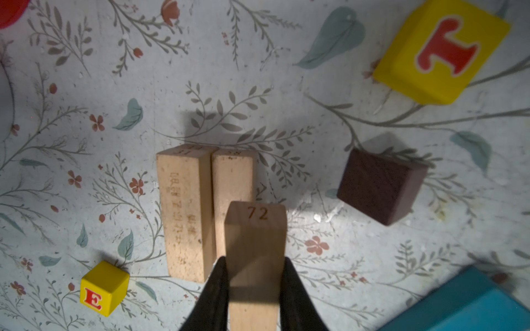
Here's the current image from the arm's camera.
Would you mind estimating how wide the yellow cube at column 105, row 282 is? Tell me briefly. Roughly 38mm.
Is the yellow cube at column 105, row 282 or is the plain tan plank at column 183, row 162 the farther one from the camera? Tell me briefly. I'd go with the yellow cube.
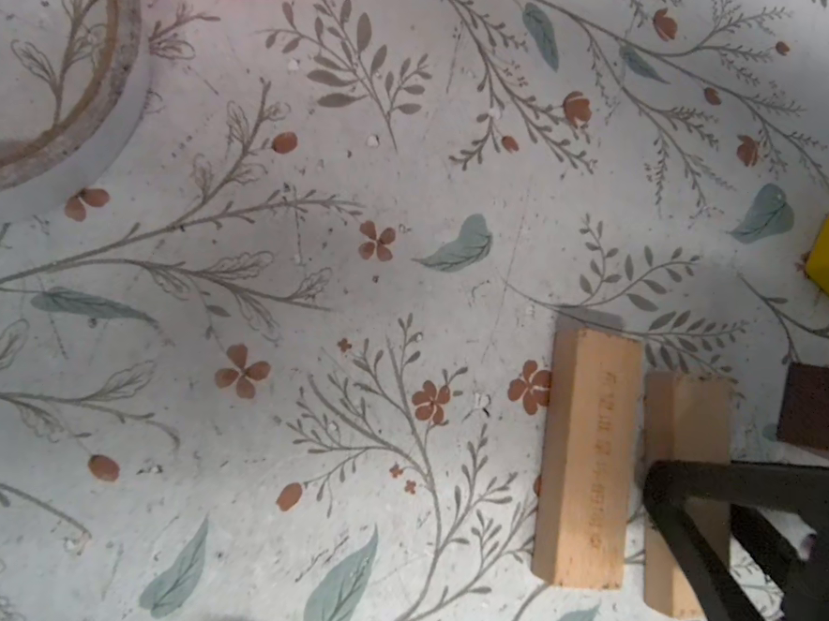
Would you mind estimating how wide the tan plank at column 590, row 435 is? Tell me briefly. Roughly 28mm.
